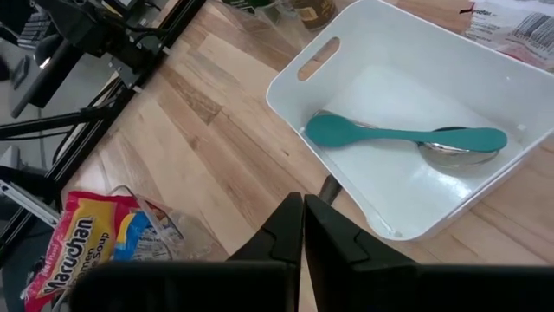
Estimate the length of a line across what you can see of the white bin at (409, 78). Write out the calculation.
Physical size ≈ 15.8 cm
Opposite edges: (338, 179), (476, 44)
Size in pixels = √((476 − 338)² + (179 − 44)²) = 193 px
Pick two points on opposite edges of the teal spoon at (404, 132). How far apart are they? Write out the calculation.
Physical size ≈ 17.7 cm
Opposite edges: (306, 130), (505, 136)
Size in pixels = √((505 − 306)² + (136 − 130)²) = 199 px
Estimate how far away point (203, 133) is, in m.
0.448
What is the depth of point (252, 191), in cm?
35.3
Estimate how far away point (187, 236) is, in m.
0.384
